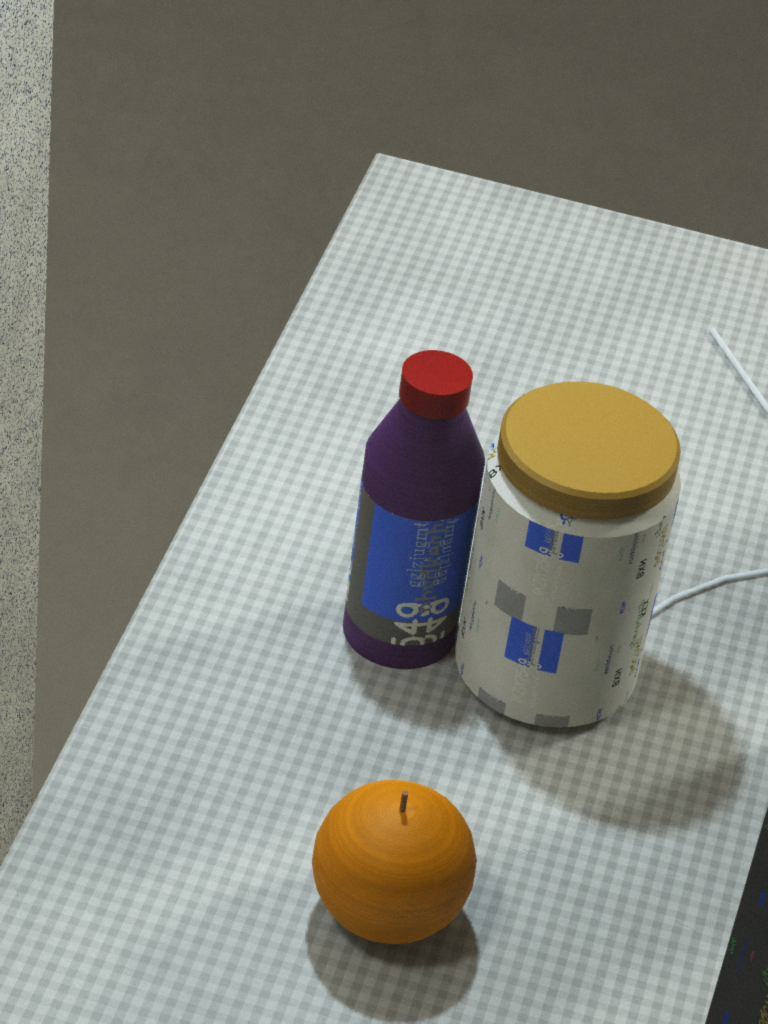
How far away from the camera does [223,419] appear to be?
8.838ft

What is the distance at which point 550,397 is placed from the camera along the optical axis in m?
1.162

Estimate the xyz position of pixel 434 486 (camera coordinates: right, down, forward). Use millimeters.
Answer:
(21, -11, 1159)

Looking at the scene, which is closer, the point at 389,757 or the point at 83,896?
the point at 83,896

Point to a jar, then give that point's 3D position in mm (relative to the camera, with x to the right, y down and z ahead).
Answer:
(568,553), at (76, 17, 1135)

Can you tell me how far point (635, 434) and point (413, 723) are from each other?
0.165 m

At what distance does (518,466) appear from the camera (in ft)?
3.704

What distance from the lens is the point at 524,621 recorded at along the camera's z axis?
3.827 ft

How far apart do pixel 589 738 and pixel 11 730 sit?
0.752m

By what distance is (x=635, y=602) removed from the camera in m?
1.166

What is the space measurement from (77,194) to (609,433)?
187.8 cm

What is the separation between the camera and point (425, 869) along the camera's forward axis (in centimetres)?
107.2

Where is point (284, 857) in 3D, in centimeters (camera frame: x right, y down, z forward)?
(-4.1, 14.3, 113.8)

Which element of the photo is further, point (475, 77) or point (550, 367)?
point (475, 77)

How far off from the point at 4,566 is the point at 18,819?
0.279 meters

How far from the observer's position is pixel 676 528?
132.0 cm

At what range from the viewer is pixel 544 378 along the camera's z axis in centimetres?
139.6

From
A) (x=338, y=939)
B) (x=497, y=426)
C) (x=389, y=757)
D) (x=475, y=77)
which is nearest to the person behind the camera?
(x=338, y=939)
